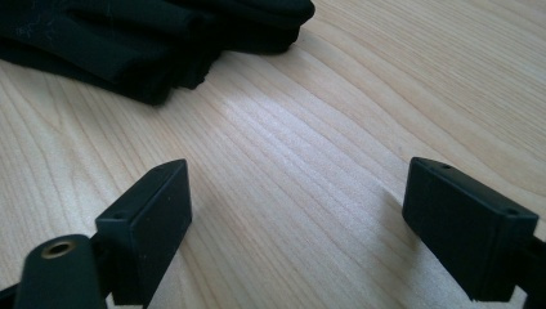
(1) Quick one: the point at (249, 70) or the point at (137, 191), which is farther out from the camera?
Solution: In terms of distance to the camera, between the point at (137, 191) and the point at (249, 70) the larger belongs to the point at (249, 70).
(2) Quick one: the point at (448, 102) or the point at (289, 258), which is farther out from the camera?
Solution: In terms of distance to the camera, between the point at (289, 258) and the point at (448, 102) the larger belongs to the point at (448, 102).
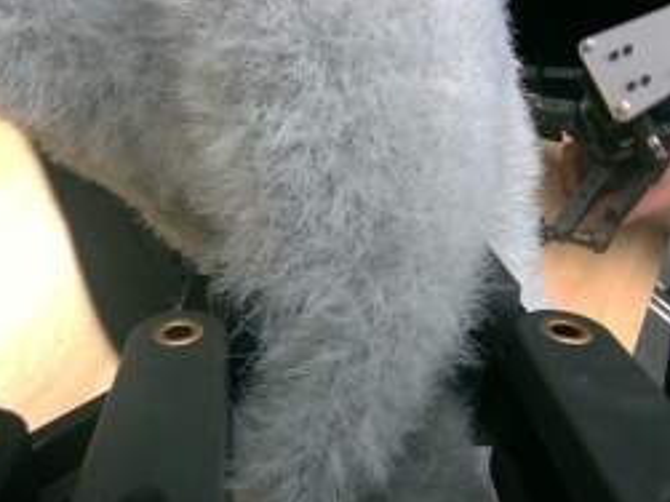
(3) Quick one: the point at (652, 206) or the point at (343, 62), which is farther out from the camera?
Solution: In terms of distance to the camera, between the point at (343, 62) and the point at (652, 206) the larger belongs to the point at (652, 206).
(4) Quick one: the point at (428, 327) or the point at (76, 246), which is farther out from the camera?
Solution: In terms of distance to the camera, between the point at (76, 246) and the point at (428, 327) the larger belongs to the point at (76, 246).
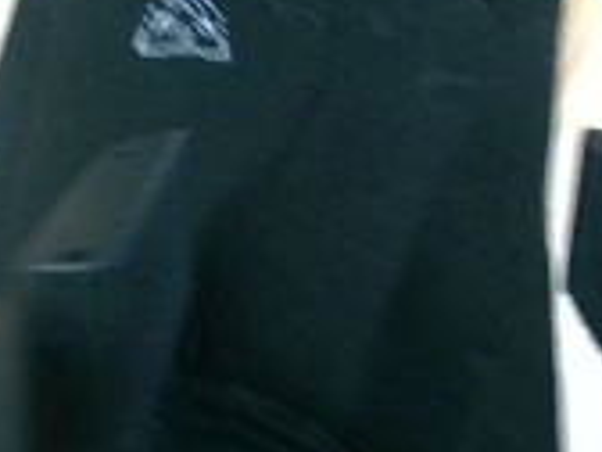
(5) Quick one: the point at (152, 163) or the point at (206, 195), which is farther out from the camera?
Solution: In terms of distance to the camera, between the point at (206, 195) and the point at (152, 163) the larger belongs to the point at (206, 195).
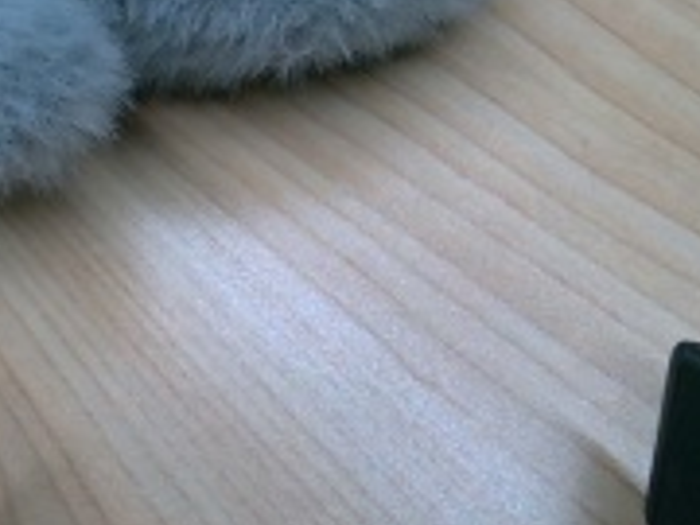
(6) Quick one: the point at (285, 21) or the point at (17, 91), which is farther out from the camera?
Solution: In terms of distance to the camera, between the point at (17, 91) and the point at (285, 21) the larger belongs to the point at (285, 21).
